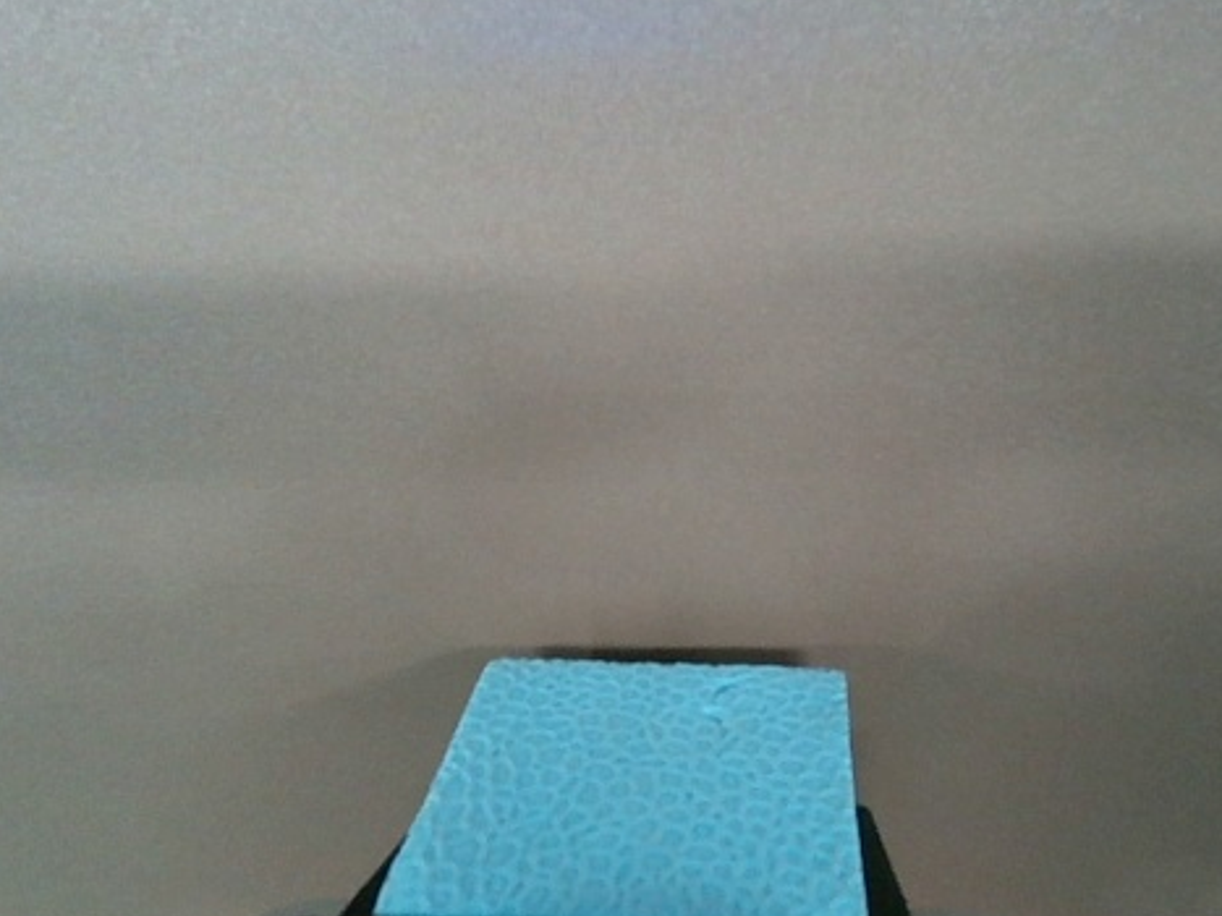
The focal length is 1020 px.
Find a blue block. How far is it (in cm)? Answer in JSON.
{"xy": [626, 896], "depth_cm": 12.0}
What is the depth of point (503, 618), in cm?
17.1
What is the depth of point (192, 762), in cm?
18.1
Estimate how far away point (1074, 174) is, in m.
0.147
